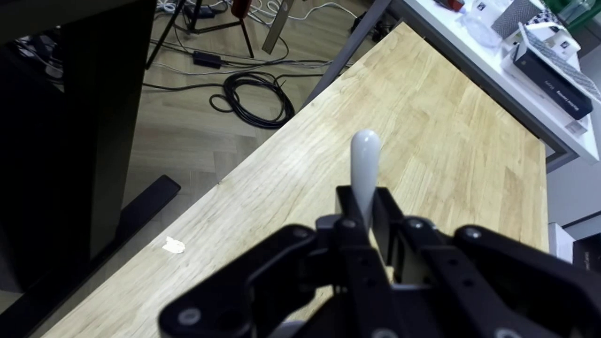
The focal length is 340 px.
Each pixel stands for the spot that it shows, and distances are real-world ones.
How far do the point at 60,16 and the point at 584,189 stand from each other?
6.160 feet

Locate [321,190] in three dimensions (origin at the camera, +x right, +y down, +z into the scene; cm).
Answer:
(2.7, 2.7, 46.4)

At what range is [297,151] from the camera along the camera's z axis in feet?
1.584

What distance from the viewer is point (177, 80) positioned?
1.351 m

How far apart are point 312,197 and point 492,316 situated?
0.376m

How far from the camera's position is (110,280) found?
293 millimetres

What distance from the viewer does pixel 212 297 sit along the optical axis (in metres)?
0.090

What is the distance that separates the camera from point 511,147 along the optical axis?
832 millimetres

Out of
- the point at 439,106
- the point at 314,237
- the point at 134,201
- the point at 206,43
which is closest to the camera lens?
the point at 314,237

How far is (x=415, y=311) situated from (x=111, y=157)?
22.10 inches

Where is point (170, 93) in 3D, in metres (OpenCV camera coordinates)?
(-0.496, -0.291, 1.301)

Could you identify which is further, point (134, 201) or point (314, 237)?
point (134, 201)

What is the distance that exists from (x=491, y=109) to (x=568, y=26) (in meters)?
1.340

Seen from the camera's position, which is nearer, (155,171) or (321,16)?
(155,171)

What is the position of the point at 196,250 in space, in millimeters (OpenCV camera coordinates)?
(-105, 79, 341)

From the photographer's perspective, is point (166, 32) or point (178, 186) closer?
point (178, 186)

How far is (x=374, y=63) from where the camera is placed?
733mm

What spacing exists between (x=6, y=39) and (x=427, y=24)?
39.75 inches

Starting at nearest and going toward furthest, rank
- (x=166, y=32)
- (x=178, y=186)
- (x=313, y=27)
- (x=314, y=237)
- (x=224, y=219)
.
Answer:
1. (x=314, y=237)
2. (x=224, y=219)
3. (x=178, y=186)
4. (x=166, y=32)
5. (x=313, y=27)

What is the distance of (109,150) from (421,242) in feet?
1.712

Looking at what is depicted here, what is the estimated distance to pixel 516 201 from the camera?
0.698 metres

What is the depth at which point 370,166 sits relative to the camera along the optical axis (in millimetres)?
162

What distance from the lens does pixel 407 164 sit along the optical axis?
0.590m
